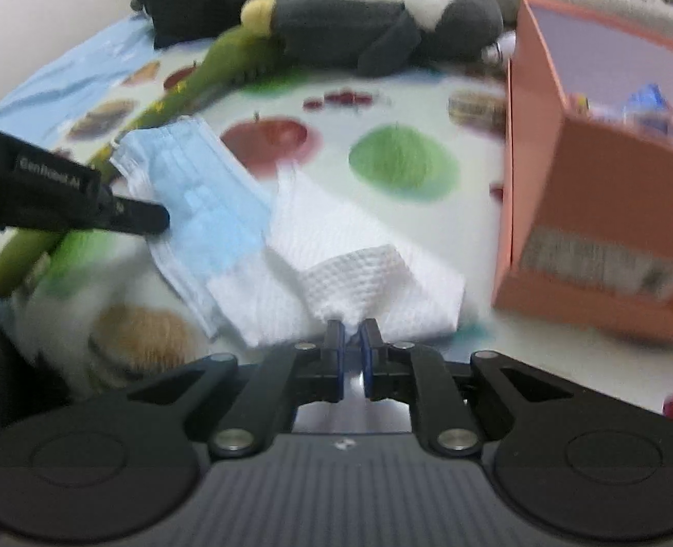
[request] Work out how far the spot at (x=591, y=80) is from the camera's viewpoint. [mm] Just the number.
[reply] 335
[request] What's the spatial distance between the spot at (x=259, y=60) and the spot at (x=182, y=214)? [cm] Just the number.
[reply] 26.3
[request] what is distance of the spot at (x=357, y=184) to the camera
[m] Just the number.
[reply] 0.276
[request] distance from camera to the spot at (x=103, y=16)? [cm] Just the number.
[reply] 110.1
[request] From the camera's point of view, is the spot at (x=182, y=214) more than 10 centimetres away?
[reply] Yes
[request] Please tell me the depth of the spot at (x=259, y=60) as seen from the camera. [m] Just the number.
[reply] 0.390
